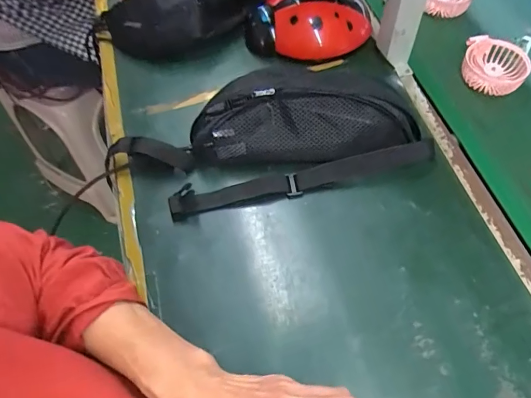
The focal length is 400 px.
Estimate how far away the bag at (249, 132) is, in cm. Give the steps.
Edge pixels: (106, 165), (393, 86)
Real span ≈ 36.3 cm
Apparent span = √((393 − 106)² + (165 − 86)²) = 298 px
Depth = focal length × real span / apparent span = 400 × 36.3 / 298 = 48.7 cm
